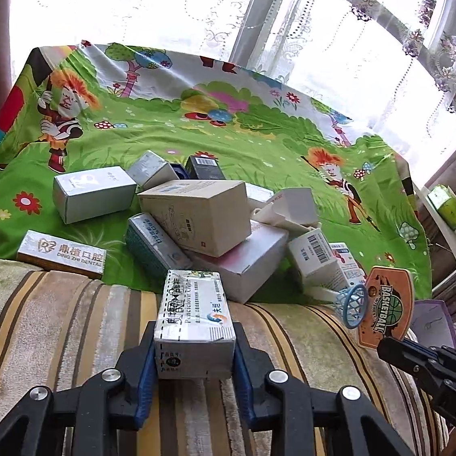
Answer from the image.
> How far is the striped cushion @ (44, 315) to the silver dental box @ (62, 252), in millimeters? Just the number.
83
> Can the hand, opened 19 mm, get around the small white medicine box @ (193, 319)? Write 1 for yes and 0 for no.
0
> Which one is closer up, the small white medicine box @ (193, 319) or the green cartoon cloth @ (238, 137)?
small white medicine box
